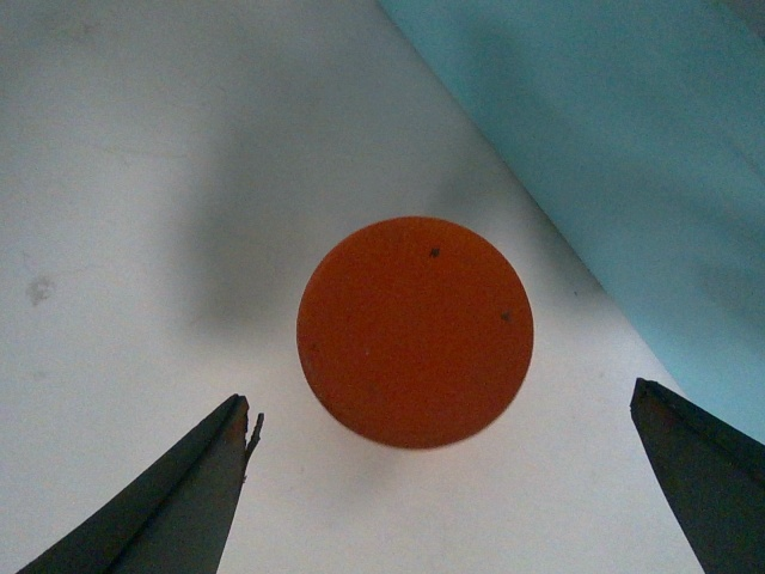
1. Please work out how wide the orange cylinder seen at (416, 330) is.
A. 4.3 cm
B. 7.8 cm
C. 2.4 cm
A
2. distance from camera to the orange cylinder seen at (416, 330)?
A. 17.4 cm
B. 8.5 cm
B
